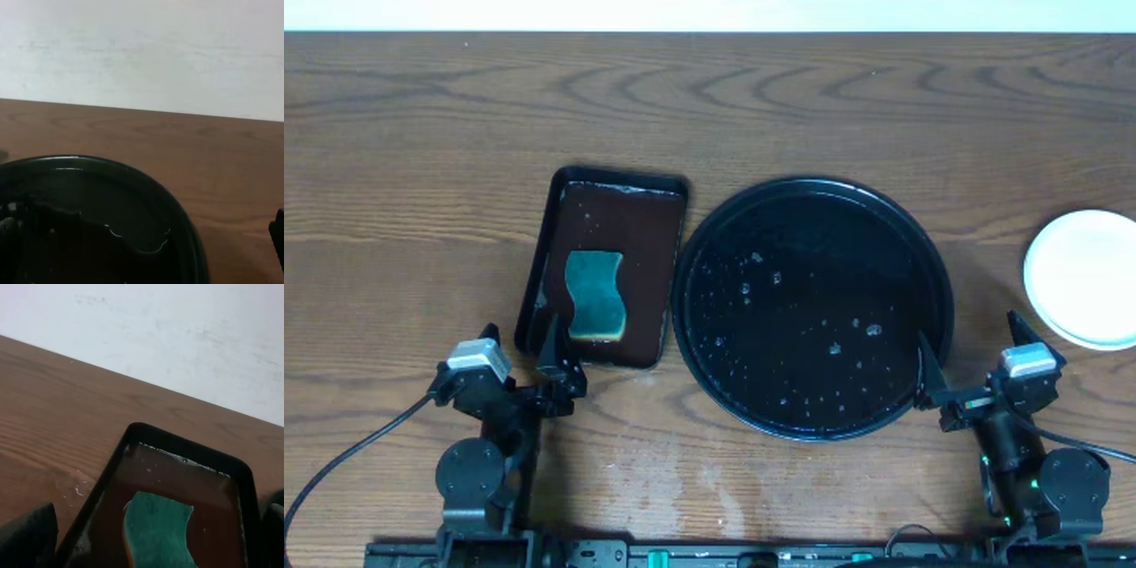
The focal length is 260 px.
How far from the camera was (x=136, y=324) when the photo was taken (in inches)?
20.35

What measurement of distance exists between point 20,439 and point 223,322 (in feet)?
1.38

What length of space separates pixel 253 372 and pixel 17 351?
49.3cm

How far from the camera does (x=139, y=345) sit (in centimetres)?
53.9

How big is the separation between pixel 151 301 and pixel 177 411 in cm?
21.8

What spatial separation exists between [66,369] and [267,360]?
42.0 centimetres

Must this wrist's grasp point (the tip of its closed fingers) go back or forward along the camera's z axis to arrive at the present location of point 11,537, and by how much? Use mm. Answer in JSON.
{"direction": "back", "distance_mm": 24}

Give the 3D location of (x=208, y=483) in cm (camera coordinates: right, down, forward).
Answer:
(9.4, 8.1, 35.5)

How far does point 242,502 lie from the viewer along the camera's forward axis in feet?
1.09

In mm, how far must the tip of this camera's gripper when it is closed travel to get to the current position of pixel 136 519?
168

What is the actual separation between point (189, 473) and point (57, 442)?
0.616 feet

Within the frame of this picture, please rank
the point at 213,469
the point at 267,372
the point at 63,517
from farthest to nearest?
the point at 267,372 > the point at 213,469 > the point at 63,517

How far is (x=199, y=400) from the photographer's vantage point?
0.59m

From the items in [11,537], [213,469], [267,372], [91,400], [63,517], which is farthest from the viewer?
[267,372]

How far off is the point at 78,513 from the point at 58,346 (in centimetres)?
41.8

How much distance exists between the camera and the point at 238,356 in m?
0.53

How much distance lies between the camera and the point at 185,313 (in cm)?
49.6

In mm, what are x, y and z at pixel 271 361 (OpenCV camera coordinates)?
(277, -138, 529)

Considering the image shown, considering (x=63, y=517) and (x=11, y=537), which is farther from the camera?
(x=63, y=517)

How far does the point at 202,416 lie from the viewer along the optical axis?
532mm

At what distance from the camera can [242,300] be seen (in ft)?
1.56

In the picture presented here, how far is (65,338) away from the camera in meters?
0.55

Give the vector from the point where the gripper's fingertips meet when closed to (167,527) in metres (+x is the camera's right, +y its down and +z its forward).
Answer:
(0.019, 0.066, 0.157)

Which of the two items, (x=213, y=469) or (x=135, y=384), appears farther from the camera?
(x=135, y=384)

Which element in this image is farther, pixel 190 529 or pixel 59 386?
pixel 59 386

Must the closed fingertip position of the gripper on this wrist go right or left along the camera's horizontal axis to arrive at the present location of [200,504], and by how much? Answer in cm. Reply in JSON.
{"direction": "right", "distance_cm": 6.9}

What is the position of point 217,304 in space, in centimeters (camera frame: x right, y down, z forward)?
(14.7, -23.3, 48.2)
